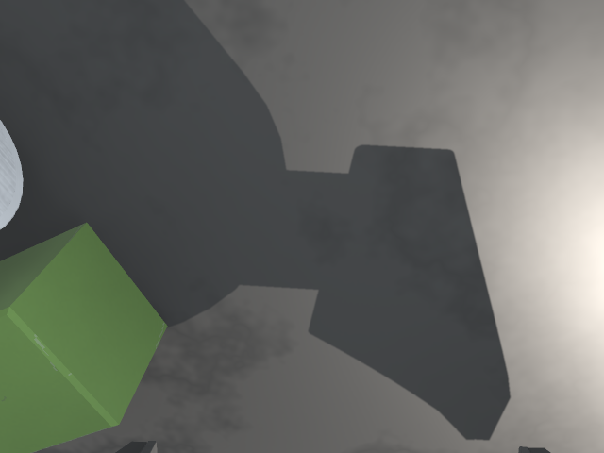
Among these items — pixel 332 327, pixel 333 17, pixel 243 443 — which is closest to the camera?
pixel 333 17

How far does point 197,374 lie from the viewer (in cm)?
12.8

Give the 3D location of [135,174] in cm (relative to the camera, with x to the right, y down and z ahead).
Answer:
(-3.1, -1.0, 10.4)

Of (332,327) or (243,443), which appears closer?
(332,327)

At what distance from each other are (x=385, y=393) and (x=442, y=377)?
1.3 cm

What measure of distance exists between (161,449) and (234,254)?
0.209 ft

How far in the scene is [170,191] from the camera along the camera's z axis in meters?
0.10

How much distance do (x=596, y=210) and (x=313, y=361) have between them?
65 millimetres

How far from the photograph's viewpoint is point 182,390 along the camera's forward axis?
0.429ft

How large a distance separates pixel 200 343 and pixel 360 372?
0.118 feet

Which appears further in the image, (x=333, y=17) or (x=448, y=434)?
(x=448, y=434)

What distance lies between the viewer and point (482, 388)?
4.77 inches

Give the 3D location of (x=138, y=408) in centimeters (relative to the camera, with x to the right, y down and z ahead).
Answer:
(-3.9, 4.3, 13.5)

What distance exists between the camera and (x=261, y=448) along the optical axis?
0.454 ft

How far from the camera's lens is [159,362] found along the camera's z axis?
12.7cm

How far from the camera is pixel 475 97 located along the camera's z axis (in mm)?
90

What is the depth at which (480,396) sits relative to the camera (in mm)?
122
